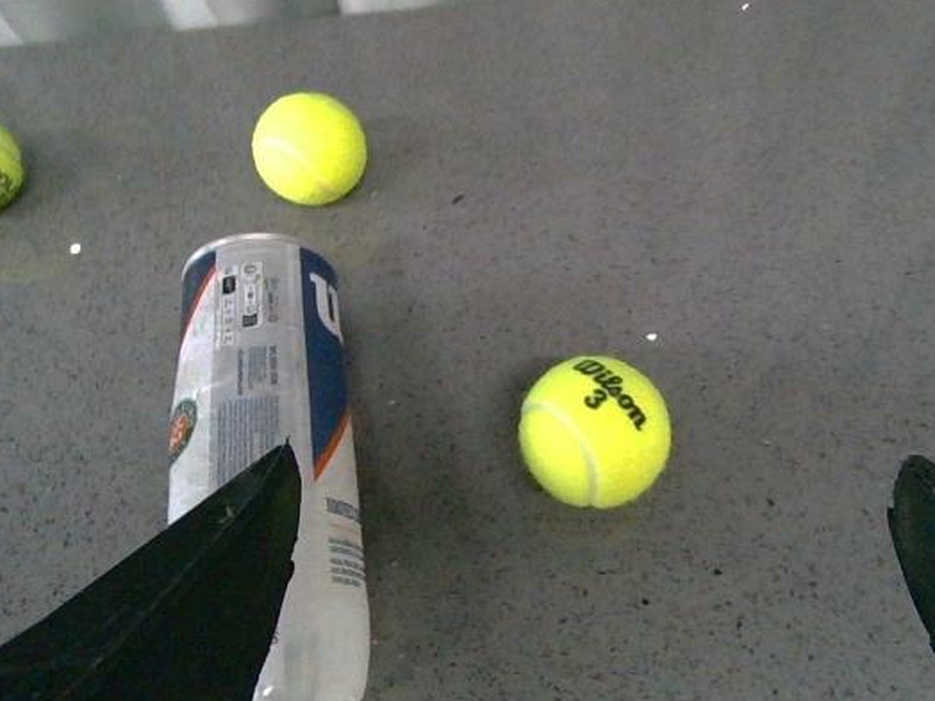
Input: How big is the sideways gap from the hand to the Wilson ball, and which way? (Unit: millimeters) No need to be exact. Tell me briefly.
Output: My estimate is 21 millimeters to the right.
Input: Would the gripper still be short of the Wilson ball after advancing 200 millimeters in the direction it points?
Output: no
